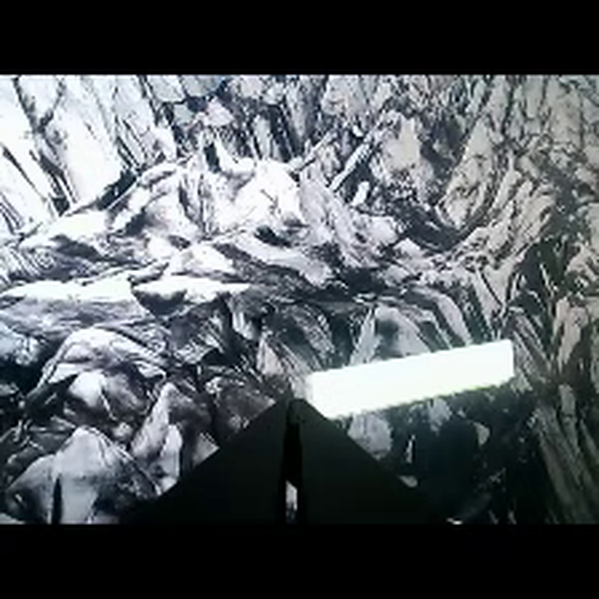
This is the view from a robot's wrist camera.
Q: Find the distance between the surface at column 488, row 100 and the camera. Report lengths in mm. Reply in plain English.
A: The distance from the camera to the surface at column 488, row 100 is 614 millimetres.
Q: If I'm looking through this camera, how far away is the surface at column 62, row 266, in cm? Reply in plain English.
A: The surface at column 62, row 266 lies at roughly 40.6 centimetres from the camera.
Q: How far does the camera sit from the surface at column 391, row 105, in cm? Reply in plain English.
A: The surface at column 391, row 105 is at a depth of 55.3 centimetres.
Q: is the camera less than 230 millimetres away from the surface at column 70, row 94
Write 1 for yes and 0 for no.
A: 0
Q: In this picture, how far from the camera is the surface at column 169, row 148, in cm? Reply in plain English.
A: The estimated depth of the surface at column 169, row 148 from the camera is 44.8 centimetres.
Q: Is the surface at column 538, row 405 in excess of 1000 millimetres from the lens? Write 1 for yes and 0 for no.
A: 0
